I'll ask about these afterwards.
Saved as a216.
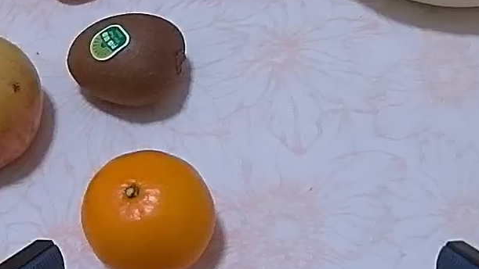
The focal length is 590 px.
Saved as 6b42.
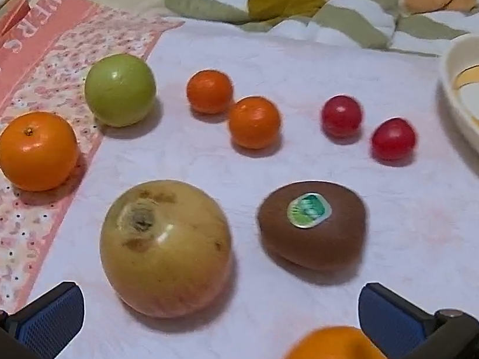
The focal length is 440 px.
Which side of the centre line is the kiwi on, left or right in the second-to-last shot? left
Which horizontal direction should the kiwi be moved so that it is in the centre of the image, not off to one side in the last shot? left
